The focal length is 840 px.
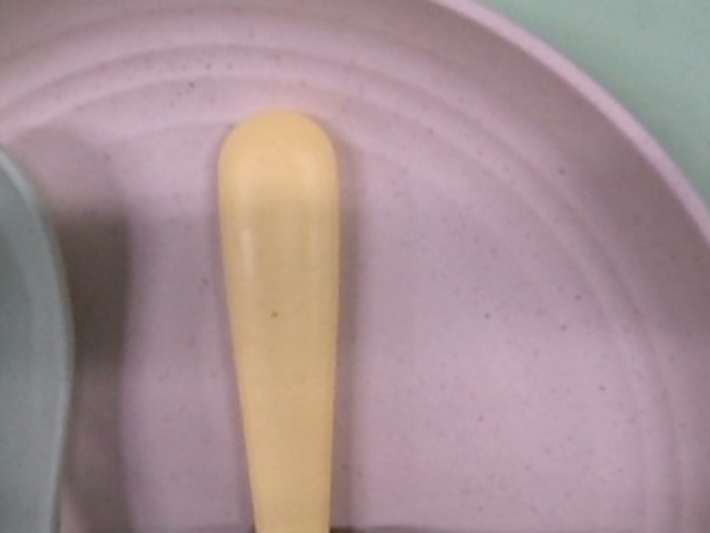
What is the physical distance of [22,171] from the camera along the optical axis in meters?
0.146

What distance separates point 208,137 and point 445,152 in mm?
45

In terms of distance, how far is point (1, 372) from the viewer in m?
0.155

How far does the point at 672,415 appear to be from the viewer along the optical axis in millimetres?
151

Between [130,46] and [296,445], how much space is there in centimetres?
7.9

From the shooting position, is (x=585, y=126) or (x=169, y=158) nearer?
(x=585, y=126)

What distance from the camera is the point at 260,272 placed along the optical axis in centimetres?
14.8

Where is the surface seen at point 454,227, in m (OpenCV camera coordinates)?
(0.019, -0.007, 0.157)

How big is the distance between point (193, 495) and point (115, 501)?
0.052ft

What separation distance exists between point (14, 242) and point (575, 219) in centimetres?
10.1

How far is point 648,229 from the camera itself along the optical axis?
0.459 ft

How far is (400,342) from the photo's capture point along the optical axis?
0.159m

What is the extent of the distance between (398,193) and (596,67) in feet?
0.144

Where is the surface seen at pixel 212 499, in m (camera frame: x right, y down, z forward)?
(-0.028, 0.046, 0.164)

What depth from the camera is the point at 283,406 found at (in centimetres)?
15.1

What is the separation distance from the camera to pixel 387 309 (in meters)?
0.159

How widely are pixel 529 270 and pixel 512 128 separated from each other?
0.088 ft

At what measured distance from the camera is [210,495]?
164 mm

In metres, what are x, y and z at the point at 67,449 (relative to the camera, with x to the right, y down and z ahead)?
(-0.057, 0.037, 0.165)

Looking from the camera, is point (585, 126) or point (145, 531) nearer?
point (585, 126)
